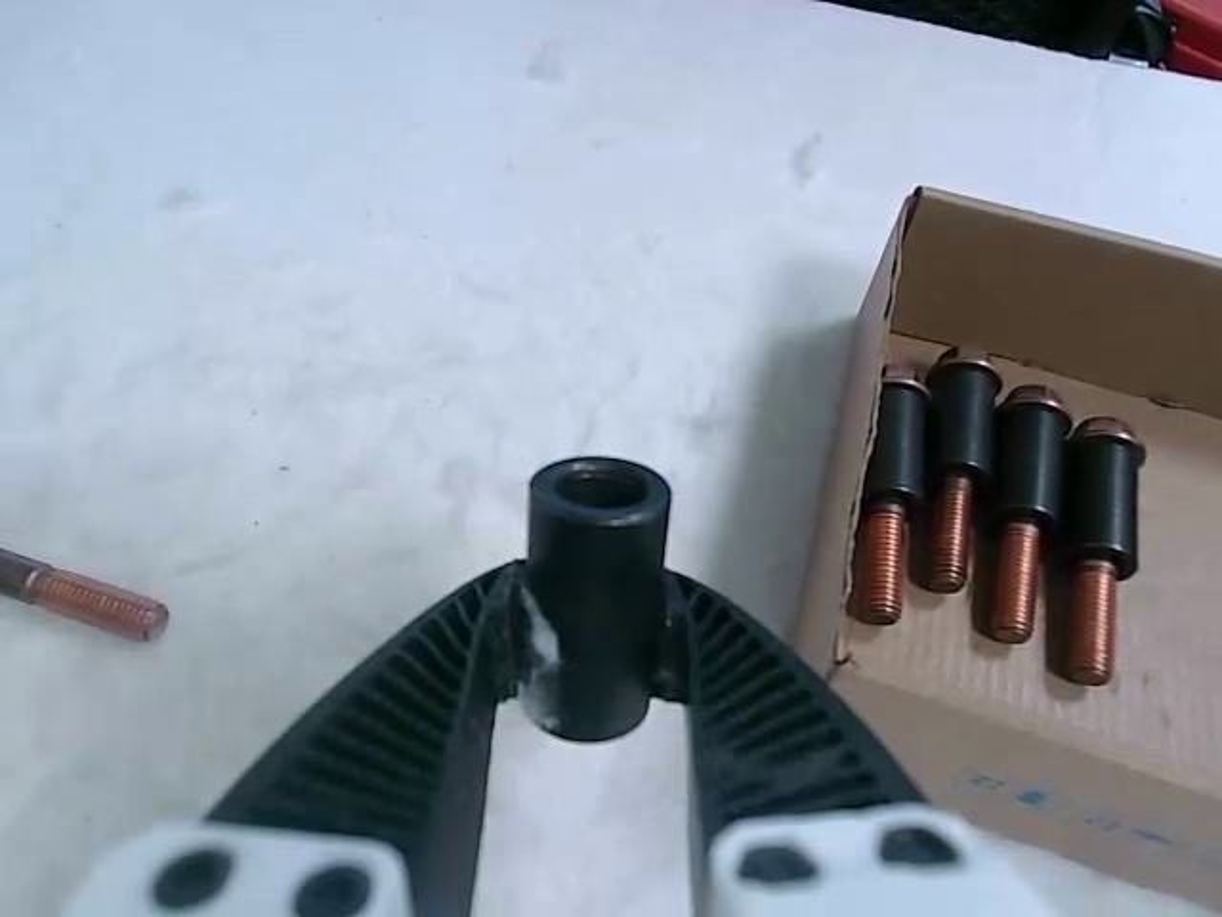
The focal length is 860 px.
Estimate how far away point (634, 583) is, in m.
0.120
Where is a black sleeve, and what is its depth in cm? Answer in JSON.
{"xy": [598, 593], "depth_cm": 11.9}
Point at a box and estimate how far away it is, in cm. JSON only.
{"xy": [1070, 287], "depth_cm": 23.9}
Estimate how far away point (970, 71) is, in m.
0.366
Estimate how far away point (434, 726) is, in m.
0.096
